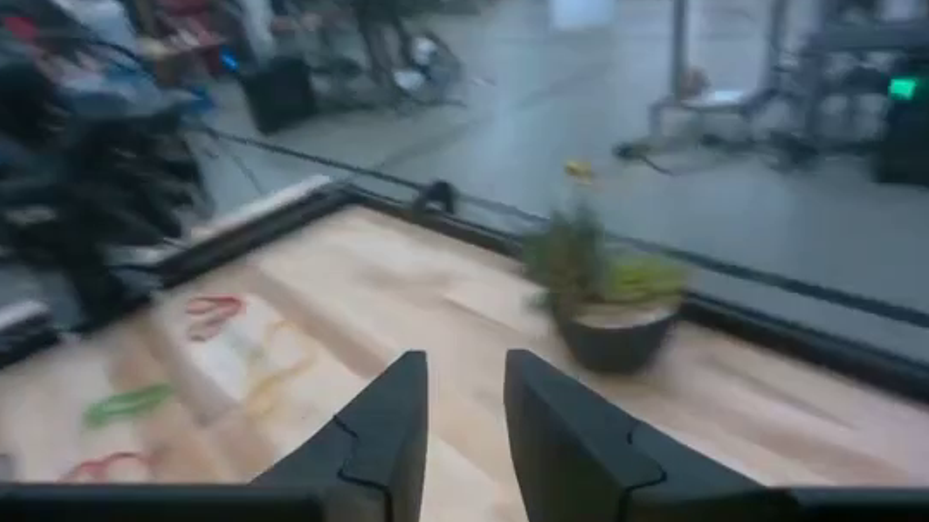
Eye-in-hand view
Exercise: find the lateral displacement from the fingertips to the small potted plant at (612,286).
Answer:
13 cm right or so.
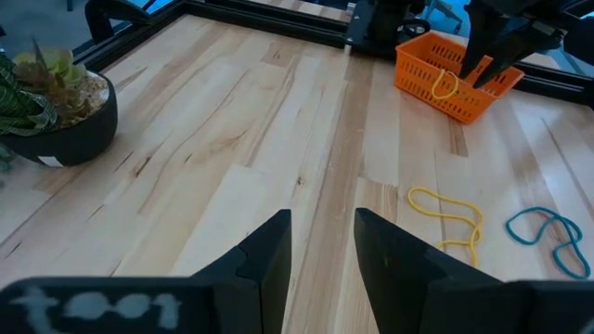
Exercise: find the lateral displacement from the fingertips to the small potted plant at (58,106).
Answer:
20 cm left or so.
